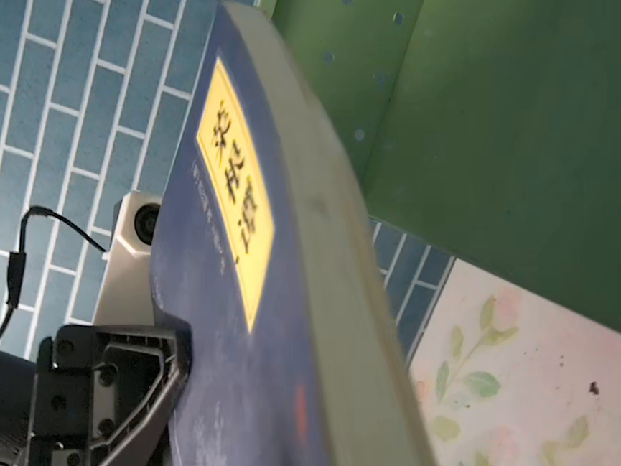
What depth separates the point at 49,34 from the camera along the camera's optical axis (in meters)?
0.519

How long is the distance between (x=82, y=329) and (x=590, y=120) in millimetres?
200

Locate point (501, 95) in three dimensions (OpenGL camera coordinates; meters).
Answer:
(0.067, 0.047, -0.192)

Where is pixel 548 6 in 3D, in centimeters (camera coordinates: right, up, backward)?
(7.8, 7.2, -18.2)

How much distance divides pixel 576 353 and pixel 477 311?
0.133 m

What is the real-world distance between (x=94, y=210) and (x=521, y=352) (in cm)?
49.9

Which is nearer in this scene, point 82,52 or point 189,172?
point 189,172

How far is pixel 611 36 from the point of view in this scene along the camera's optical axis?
0.151 m

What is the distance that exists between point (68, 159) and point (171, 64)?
0.167 metres

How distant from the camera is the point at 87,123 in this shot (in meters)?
0.553

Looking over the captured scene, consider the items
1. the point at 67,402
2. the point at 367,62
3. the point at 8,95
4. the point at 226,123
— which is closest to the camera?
the point at 226,123

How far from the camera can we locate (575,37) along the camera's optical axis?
16.6cm

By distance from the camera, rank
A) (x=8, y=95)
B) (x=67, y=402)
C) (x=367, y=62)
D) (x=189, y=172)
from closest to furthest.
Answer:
(x=189, y=172) < (x=67, y=402) < (x=367, y=62) < (x=8, y=95)

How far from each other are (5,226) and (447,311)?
563 millimetres

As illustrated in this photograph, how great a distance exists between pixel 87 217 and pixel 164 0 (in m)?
0.262

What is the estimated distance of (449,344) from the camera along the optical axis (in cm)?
62.5

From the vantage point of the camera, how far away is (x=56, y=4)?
51.5cm

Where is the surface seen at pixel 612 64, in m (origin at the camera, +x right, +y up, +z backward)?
(0.080, 0.043, -0.149)

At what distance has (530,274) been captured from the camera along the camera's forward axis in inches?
6.11

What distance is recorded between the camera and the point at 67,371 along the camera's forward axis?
0.200m

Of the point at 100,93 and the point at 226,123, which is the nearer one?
the point at 226,123

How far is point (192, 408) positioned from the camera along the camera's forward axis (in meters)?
0.147
